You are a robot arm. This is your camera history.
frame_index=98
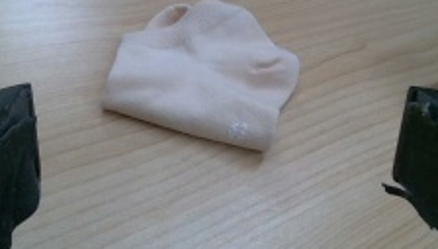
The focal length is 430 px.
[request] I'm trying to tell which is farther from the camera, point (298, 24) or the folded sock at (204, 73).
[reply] point (298, 24)
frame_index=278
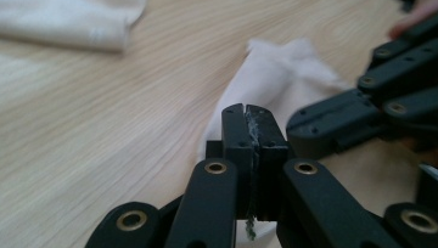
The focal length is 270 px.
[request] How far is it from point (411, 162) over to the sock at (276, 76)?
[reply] ~13.1 cm
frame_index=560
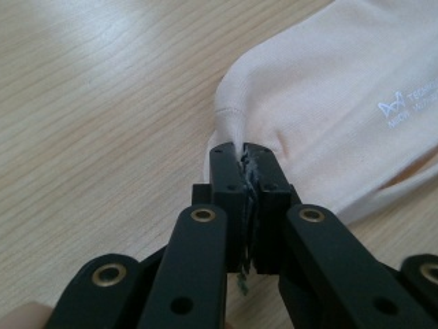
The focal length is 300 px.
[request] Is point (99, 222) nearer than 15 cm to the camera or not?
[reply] yes
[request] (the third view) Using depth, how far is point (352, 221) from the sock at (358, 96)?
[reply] ~5.1 cm
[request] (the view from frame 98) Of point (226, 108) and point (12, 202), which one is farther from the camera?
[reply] point (226, 108)
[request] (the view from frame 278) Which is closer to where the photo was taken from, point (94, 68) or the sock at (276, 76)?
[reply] point (94, 68)
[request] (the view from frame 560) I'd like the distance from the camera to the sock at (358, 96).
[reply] ~11.7 cm
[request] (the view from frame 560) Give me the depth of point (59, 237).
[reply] ~10.8 cm
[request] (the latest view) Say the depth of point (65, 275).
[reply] ~10.2 cm
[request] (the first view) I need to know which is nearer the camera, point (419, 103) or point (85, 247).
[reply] point (419, 103)
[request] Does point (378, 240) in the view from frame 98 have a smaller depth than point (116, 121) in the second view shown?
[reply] no
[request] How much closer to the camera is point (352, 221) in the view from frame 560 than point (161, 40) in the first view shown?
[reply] 12.8 cm
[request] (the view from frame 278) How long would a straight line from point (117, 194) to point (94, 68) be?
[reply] ~8.0 cm
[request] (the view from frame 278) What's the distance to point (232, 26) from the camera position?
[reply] ~23.3 cm
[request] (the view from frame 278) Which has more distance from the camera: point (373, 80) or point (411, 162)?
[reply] point (411, 162)
